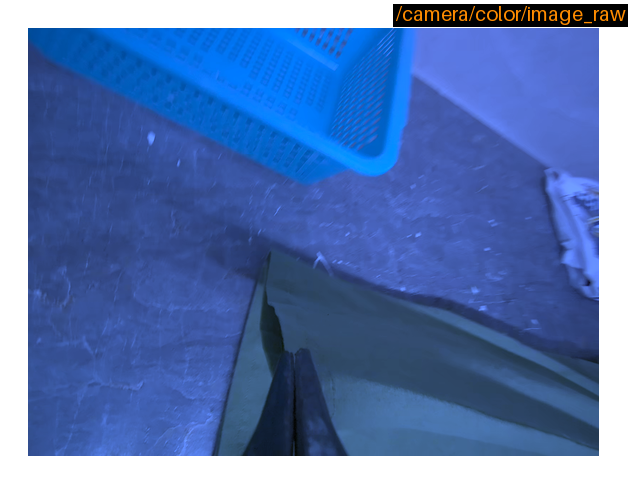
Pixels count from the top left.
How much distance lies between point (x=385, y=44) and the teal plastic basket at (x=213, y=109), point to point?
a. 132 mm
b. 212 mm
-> b. 212 mm
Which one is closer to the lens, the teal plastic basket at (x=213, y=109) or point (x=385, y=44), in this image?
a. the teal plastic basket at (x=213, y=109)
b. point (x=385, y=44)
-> a. the teal plastic basket at (x=213, y=109)
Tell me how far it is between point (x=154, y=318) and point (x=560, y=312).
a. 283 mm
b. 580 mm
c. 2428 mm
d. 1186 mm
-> b. 580 mm
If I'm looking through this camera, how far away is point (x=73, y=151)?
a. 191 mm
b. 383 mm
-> a. 191 mm
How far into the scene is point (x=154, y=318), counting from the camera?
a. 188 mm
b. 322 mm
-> a. 188 mm
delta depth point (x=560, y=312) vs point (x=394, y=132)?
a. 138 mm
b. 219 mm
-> b. 219 mm
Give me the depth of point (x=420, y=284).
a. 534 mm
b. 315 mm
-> b. 315 mm
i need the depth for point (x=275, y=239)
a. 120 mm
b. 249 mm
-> b. 249 mm
